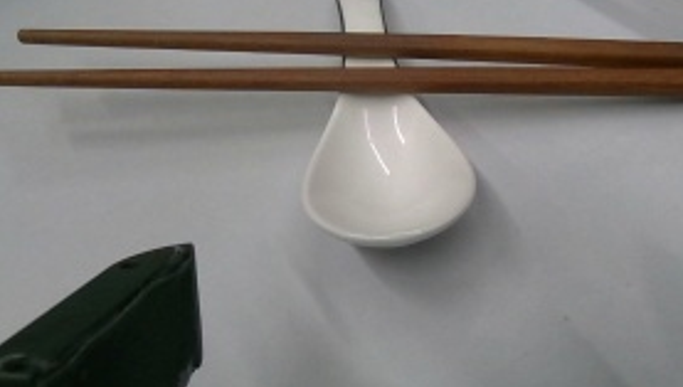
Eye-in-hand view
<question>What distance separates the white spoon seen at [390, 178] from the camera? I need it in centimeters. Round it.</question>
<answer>14</answer>
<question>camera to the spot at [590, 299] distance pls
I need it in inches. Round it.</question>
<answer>5</answer>
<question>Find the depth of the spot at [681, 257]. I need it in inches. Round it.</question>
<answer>5</answer>
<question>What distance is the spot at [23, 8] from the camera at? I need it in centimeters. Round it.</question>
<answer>25</answer>
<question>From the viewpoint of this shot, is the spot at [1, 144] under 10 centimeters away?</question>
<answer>no</answer>
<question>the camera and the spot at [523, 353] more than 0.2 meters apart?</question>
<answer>no</answer>
